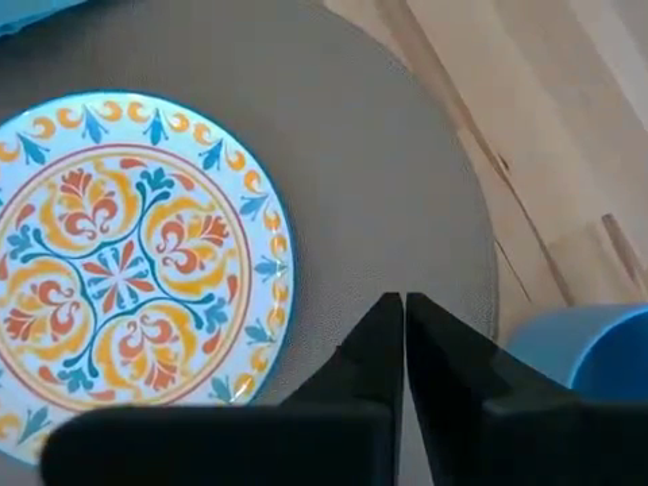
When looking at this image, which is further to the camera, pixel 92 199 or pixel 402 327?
pixel 92 199

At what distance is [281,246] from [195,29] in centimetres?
14.5

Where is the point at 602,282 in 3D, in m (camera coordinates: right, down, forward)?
(0.163, 0.023, 0.239)

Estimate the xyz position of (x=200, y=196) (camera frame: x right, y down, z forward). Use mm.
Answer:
(-69, -26, 252)

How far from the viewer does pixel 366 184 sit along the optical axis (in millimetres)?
253

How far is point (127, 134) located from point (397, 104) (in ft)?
0.511

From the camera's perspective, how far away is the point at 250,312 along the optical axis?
9.58 inches

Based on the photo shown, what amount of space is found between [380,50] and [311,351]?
7.19 inches

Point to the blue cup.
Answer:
(645, 358)

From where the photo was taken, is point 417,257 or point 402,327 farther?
point 417,257

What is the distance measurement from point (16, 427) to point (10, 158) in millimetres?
146

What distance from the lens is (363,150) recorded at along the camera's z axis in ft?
0.837

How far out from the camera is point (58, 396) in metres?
0.249

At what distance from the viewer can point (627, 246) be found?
23.9cm

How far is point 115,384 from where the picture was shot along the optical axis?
0.248m

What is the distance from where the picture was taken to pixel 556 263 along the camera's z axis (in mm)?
242

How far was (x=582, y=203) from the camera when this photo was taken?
0.797 ft
